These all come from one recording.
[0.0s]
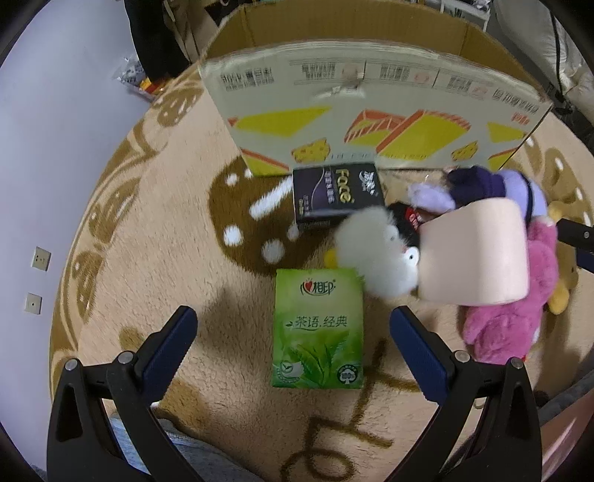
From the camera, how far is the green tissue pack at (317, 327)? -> The depth is 0.119 metres.
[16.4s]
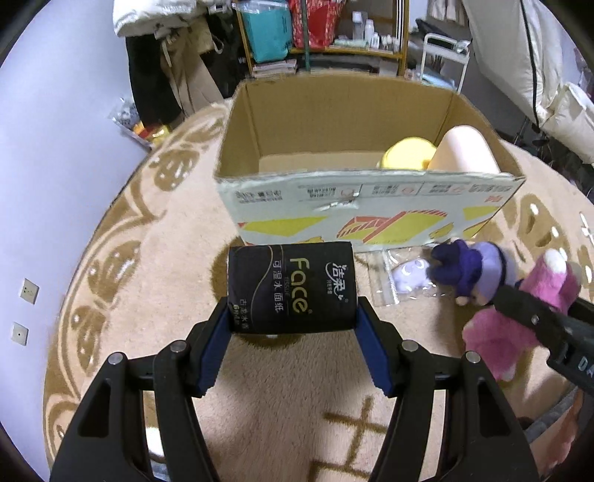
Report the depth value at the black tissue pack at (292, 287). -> About 0.106 metres.
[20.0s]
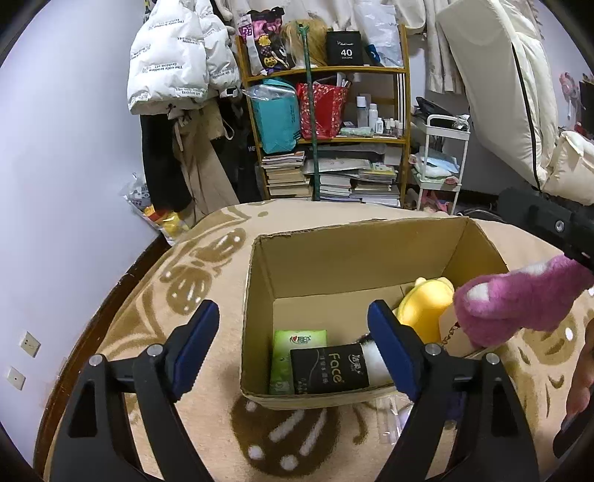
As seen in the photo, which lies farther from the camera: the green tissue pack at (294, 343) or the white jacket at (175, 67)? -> The white jacket is the farther one.
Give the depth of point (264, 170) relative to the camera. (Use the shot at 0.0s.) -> It's about 0.172 metres away.
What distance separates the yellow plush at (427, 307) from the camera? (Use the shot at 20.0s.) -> 0.199 metres, roughly.
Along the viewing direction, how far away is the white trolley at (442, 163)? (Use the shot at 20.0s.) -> Around 0.778 metres.
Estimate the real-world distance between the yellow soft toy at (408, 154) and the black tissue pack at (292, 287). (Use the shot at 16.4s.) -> It comes to 0.187 metres.
